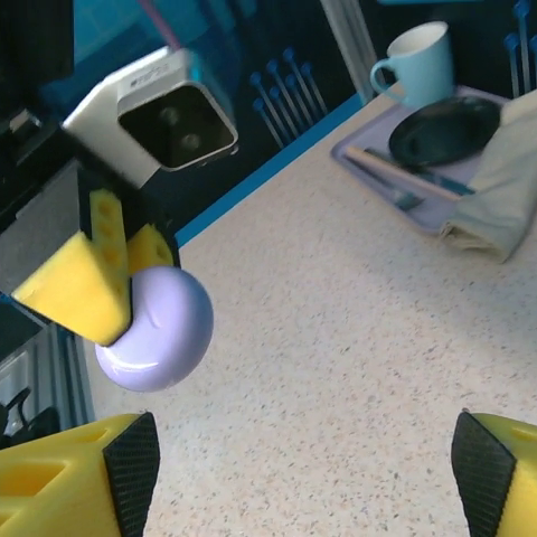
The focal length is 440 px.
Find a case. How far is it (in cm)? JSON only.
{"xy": [157, 328], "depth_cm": 15.9}
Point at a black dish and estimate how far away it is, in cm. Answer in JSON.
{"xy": [448, 129], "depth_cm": 60.7}
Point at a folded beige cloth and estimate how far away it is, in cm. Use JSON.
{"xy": [520, 168], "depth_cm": 47.1}
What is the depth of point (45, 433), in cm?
56.0
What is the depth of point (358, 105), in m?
0.865
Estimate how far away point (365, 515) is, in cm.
34.0
